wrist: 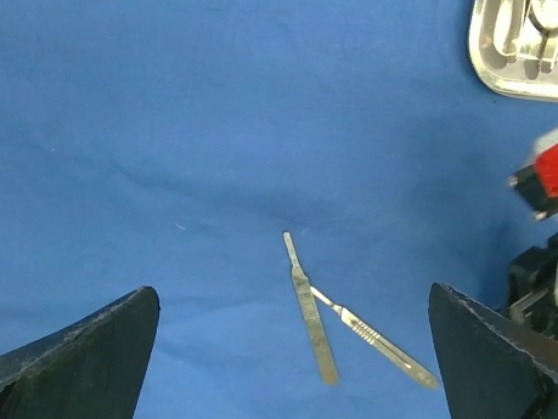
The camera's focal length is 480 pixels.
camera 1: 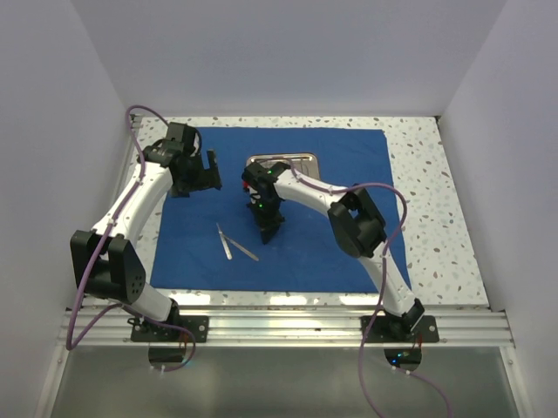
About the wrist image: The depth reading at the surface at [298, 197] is 28.4cm.
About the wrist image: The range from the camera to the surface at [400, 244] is 30.1cm.
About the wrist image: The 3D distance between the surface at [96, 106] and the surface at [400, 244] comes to 19.5cm.
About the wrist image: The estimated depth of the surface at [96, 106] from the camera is 25.6cm.
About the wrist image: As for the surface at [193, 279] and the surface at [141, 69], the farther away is the surface at [193, 279].
